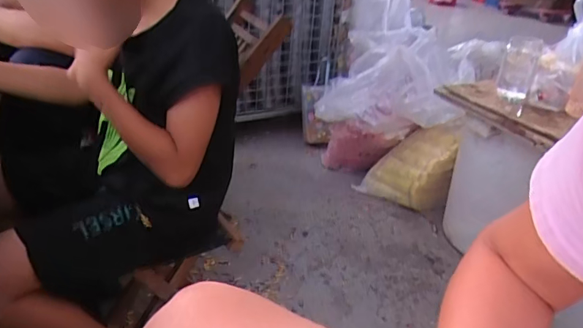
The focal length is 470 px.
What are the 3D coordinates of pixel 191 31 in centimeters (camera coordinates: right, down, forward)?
(-16.2, -21.5, 76.7)

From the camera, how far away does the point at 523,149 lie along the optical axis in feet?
3.879

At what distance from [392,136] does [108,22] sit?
1.022m

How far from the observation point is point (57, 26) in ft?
2.740

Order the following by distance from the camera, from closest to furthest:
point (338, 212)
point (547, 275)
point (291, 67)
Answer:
point (547, 275) < point (338, 212) < point (291, 67)

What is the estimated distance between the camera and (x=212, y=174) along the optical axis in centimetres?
80.8

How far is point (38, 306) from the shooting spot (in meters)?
0.716

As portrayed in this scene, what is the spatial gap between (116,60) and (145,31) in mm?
80

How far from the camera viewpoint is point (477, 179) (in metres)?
1.217

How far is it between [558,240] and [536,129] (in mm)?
859

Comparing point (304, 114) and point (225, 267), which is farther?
point (304, 114)

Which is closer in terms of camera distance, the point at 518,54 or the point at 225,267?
the point at 518,54

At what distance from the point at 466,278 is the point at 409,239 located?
1.079 meters

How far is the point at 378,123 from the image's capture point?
1493 mm

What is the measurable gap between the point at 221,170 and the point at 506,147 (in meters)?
0.745

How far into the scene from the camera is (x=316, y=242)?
1.345 meters

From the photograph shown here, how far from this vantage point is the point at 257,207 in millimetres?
1463

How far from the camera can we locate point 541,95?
1172 millimetres

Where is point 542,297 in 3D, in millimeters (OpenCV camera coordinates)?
(191, 102, 359)

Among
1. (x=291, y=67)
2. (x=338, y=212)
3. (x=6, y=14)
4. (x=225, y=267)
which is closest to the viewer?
(x=6, y=14)

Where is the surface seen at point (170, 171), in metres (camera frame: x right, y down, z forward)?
(-0.195, 0.012, 0.762)

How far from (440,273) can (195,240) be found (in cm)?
77.4

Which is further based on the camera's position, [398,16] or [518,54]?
[398,16]
